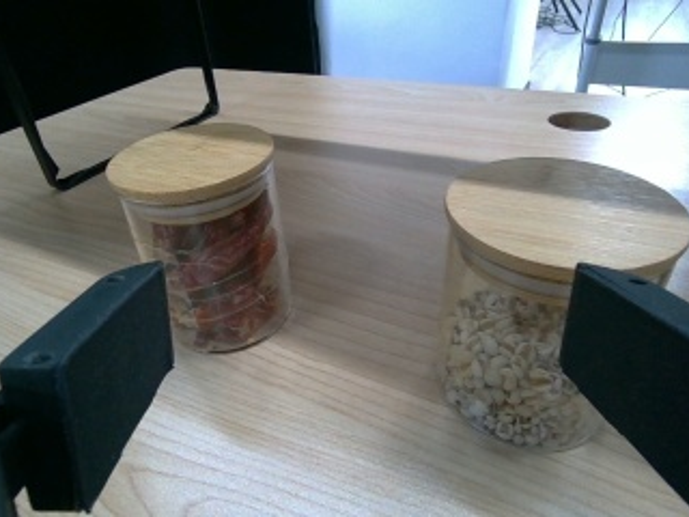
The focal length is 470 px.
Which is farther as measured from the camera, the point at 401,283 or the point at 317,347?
the point at 401,283

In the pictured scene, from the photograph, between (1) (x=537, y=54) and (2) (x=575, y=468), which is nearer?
(2) (x=575, y=468)

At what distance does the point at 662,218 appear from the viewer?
13.6 cm

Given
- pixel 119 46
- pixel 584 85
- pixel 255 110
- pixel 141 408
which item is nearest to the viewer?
pixel 141 408

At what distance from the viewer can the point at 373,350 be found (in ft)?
0.691

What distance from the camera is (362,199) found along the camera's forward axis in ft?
1.067

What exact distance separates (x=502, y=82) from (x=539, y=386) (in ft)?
5.997

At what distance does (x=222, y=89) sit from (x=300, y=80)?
9.7 cm

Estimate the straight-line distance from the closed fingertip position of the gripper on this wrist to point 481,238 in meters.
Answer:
0.042

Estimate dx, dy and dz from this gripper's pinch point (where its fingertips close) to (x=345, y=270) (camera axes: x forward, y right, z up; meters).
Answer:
(0.148, -0.003, 0.002)

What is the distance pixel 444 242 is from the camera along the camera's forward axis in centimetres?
27.8

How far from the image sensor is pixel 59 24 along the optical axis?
118.9 cm

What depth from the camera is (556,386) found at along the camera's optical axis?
0.150 metres

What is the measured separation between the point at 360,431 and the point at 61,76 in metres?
1.412

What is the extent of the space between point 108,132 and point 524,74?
2.146m

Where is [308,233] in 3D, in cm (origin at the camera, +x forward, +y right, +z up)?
(29.3, -2.3, 1.6)

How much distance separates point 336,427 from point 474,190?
0.101 meters

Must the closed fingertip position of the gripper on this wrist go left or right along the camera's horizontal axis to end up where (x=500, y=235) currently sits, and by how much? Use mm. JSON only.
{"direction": "right", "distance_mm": 40}

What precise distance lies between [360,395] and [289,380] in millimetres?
31

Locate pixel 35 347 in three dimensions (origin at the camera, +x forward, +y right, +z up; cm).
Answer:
(6.1, -4.2, -1.2)

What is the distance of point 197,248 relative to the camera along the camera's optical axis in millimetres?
182

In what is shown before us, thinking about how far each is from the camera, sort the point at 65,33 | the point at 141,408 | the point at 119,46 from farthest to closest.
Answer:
1. the point at 119,46
2. the point at 65,33
3. the point at 141,408

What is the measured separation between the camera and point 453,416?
0.181 m

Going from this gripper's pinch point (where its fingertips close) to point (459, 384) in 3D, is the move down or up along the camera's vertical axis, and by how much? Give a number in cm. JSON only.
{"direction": "down", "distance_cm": 3.8}

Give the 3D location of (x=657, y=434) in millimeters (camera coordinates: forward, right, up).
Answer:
(76, 50, -28)

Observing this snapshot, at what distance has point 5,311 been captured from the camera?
0.245 meters

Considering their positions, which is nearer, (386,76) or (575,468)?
(575,468)
